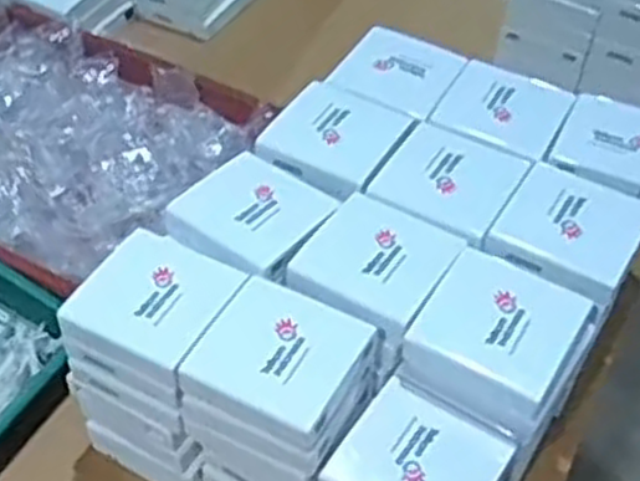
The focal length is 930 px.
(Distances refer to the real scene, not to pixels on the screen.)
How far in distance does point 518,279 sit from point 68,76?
0.484 meters

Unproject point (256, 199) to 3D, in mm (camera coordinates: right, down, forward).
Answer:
(-42, -27, 614)

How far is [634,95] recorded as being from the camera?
87.3 cm

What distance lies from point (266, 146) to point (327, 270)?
0.121m

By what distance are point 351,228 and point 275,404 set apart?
5.74 inches

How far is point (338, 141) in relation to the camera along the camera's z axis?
2.147 ft

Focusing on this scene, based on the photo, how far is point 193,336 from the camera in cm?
53.4

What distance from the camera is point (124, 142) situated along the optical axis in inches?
31.90

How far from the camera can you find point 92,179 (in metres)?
0.770

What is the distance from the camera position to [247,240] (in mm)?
590

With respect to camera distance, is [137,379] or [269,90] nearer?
[137,379]

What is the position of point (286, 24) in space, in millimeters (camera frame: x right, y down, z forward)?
(-39, -247, 1067)

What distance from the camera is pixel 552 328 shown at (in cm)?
55.4

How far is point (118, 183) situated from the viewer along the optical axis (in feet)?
2.520

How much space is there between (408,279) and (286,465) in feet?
0.445

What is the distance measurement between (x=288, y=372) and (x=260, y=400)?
2.4 centimetres

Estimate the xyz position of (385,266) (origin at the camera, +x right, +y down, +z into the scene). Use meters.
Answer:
(0.041, 0.016, 0.577)

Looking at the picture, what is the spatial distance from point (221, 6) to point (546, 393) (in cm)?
58.6

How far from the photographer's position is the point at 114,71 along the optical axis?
850 millimetres

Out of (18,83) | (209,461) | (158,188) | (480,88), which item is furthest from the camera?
(18,83)

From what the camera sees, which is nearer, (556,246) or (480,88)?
(556,246)

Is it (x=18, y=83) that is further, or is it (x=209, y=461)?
(x=18, y=83)

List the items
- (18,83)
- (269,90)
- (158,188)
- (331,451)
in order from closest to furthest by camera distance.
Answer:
1. (331,451)
2. (158,188)
3. (18,83)
4. (269,90)
